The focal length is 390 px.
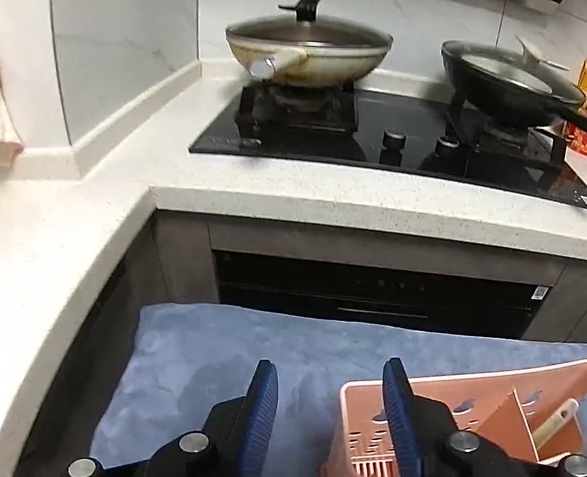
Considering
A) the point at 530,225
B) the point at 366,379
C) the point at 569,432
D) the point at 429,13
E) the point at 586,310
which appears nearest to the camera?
the point at 569,432

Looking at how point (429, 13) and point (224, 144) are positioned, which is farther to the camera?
point (429, 13)

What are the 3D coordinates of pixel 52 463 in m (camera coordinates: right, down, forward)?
(-0.273, 0.237, 0.309)

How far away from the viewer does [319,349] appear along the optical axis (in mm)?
387

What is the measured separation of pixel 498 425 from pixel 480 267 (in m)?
0.377

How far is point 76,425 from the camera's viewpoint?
1.197ft

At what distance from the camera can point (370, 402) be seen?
8.29 inches

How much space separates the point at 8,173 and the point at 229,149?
0.413 metres

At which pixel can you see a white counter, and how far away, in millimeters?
(13, 262), 393 millimeters

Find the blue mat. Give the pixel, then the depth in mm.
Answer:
(227, 356), 380 mm

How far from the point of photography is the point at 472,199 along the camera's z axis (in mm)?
539

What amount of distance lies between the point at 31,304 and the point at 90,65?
39.4cm

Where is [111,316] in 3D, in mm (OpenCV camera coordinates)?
(-240, 98, 460)

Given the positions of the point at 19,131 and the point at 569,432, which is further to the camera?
the point at 19,131

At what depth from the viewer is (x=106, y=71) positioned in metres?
0.572

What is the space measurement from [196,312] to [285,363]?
12.1 cm

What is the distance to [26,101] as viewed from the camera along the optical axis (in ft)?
1.548

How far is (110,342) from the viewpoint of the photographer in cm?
45.6

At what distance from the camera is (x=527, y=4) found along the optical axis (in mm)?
695

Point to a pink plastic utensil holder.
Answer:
(464, 421)

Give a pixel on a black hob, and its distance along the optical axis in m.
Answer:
[390,150], 0.637 m
